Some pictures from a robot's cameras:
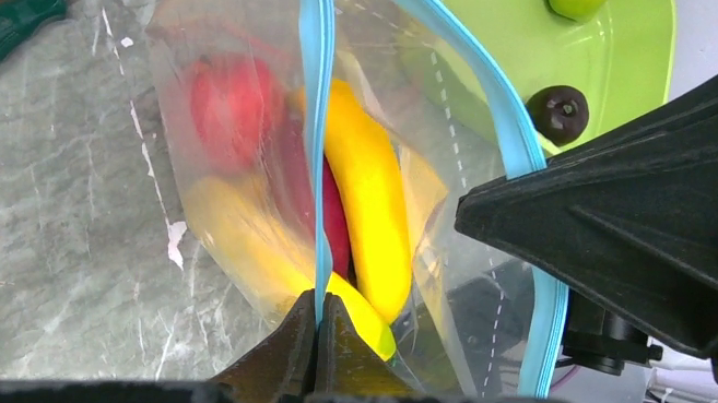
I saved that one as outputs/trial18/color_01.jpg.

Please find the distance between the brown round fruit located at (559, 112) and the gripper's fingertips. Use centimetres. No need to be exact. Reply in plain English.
The brown round fruit located at (559, 112) sits 42 cm from the gripper's fingertips.
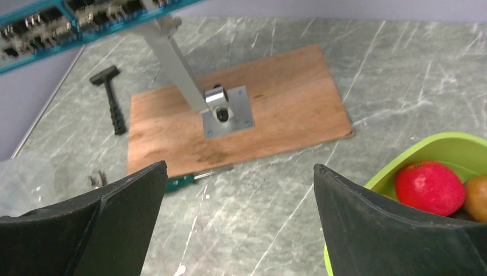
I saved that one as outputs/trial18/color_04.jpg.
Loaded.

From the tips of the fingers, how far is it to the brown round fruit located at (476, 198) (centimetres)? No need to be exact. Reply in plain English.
Distance from the fingertips to the brown round fruit located at (476, 198): 35 cm.
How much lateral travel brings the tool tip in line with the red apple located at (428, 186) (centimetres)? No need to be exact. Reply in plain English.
To be in line with the red apple located at (428, 186), the fingertips should slide 24 cm to the right.
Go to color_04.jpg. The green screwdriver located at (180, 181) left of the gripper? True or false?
True.
